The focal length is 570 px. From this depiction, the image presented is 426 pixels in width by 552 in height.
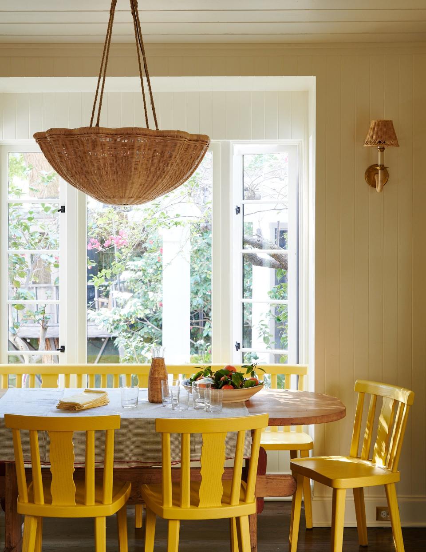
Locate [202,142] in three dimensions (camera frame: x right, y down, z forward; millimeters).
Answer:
(-39, -502, 2125)

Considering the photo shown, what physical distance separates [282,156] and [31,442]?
2.36 m

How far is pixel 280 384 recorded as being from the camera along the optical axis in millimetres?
3666

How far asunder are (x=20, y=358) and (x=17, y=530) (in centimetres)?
138

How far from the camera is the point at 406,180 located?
313 centimetres

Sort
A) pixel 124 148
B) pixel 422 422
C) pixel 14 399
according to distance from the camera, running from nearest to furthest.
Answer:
pixel 124 148
pixel 14 399
pixel 422 422

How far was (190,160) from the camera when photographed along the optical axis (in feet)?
7.03

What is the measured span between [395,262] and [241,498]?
5.30 feet

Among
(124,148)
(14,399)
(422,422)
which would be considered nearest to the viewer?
(124,148)

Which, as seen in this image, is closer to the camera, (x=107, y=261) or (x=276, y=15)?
(x=276, y=15)

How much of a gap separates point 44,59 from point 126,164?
5.15ft

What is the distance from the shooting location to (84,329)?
3.63m

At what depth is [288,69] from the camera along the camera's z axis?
3164 mm

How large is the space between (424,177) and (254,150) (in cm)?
107

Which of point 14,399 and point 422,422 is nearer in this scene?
point 14,399

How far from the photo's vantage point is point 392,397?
2.79 m

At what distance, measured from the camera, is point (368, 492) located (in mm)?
3123

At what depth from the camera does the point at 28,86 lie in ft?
11.0

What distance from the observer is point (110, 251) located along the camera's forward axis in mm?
3648

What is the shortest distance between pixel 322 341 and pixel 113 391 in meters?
1.17

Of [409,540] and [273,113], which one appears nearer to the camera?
[409,540]

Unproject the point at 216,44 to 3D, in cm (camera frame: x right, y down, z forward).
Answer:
(2, -129, 315)

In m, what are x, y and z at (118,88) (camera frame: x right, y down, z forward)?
(-0.58, -1.16, 3.49)
